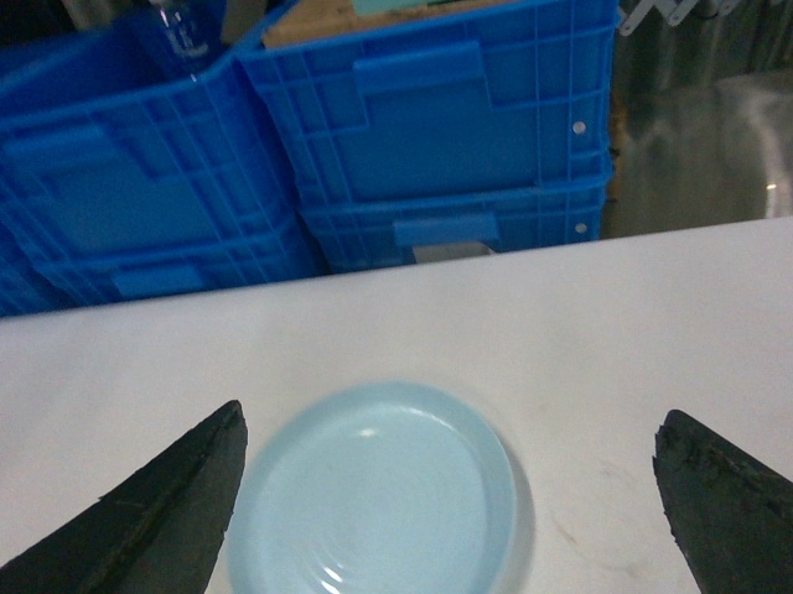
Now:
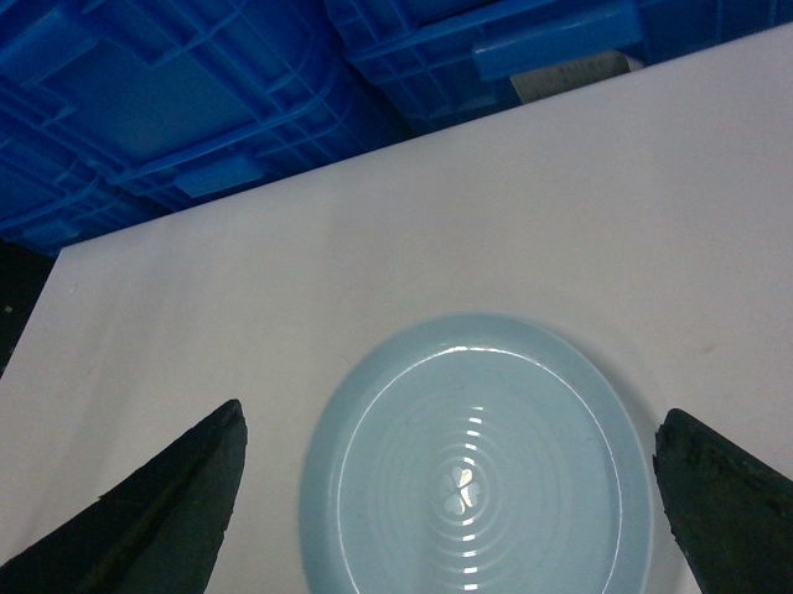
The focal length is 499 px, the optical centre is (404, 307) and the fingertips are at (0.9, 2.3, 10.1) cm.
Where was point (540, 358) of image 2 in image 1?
[438, 414]
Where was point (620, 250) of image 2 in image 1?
[487, 351]
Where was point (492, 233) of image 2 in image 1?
[399, 338]
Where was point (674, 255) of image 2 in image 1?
[521, 355]
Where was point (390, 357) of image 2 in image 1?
[315, 418]
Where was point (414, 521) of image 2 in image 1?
[329, 541]
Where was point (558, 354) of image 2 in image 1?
[452, 411]
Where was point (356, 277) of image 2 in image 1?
[284, 364]
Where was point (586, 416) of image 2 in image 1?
[470, 453]
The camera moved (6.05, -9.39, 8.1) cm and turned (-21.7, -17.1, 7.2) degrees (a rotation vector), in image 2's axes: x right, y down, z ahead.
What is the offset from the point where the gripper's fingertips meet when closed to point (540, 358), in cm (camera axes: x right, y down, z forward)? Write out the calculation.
Same point in image 1: (438, 414)
Lens distortion: small
Without the rotation = (438, 414) rotated by (21.7, 17.1, -7.2) degrees = (598, 207)
Disparity in y = 207 - 358 = -151 px
Pixels from centre = 207 - 307 = -100 px
Depth = (focal length * move down - pixels from centre * move ahead) / disparity = (499 * (-9.39) - (-100) * 8.1) / (-151) = (-4685.61 - (-810)) / (-151) = -3875.61 / (-151) = 25.7 cm
Right of the camera = (x - centre x) * depth / focal length = (540 - 404) * 25.7 / 499 = 7.0 cm
Down from the camera = (y - centre y) * depth / focal length = (358 - 307) * 25.7 / 499 = 2.6 cm
Offset = (right, down, depth) - fingertips = (7.0, 2.6, 25.7) - (0.9, 2.3, 10.1) = (6.1, 0.3, 15.6) cm
Would the fingertips close on that exact spot? no
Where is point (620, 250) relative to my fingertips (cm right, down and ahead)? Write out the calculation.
Same point in image 1: (487, 351)
Lens distortion: small
Without the rotation = (487, 351) rotated by (21.7, 17.1, -7.2) degrees = (656, 128)
Disparity in y = 128 - 250 = -122 px
Pixels from centre = 128 - 307 = -179 px
Depth = (focal length * move down - pixels from centre * move ahead) / disparity = (499 * (-9.39) - (-179) * 8.1) / (-122) = (-4685.61 - (-1449.9)) / (-122) = -3235.71 / (-122) = 26.5 cm
Right of the camera = (x - centre x) * depth / focal length = (620 - 404) * 26.5 / 499 = 11.5 cm
Down from the camera = (y - centre y) * depth / focal length = (250 - 307) * 26.5 / 499 = -3.0 cm
Offset = (right, down, depth) - fingertips = (11.5, -3.0, 26.5) - (0.9, 2.3, 10.1) = (10.6, -5.3, 16.4) cm
Would the fingertips close on that exact spot? no
